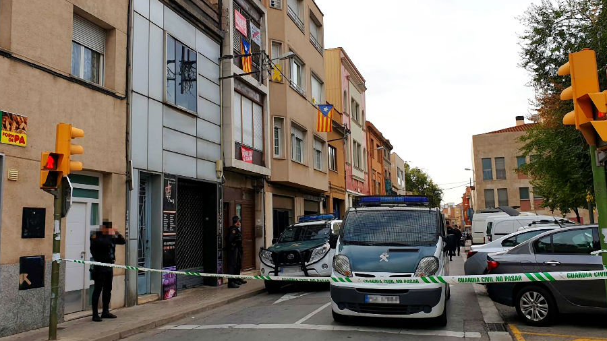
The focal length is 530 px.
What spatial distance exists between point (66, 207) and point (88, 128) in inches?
112

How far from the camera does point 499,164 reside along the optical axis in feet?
193

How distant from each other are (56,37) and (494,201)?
2167 inches

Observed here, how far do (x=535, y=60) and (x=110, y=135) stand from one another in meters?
13.8

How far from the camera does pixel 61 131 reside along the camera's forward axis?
805 centimetres

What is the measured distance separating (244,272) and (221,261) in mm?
2386

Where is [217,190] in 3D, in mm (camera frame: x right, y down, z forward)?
(-2651, 612, 16209)

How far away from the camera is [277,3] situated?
22.5 metres

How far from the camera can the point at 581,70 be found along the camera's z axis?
4.88 m

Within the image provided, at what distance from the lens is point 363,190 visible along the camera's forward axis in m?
40.2

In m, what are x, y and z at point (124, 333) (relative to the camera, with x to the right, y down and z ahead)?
(-3.00, 2.73, 8.84)

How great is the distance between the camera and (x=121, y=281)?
11570mm

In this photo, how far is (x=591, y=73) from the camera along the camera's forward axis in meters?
4.83

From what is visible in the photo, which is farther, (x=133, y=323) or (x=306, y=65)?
(x=306, y=65)

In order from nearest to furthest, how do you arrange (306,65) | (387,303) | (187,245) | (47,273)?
(387,303) < (47,273) < (187,245) < (306,65)

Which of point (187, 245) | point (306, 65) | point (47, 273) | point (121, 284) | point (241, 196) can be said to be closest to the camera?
point (47, 273)

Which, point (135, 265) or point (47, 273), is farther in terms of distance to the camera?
point (135, 265)

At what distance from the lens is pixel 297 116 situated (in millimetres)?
22648

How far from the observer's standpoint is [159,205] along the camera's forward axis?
43.1 ft

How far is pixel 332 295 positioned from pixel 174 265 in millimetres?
6362

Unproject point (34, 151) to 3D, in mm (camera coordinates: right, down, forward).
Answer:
(-4768, -329, 9302)

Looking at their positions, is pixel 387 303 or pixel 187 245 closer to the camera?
pixel 387 303

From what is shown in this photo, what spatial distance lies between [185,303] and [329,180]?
18083mm
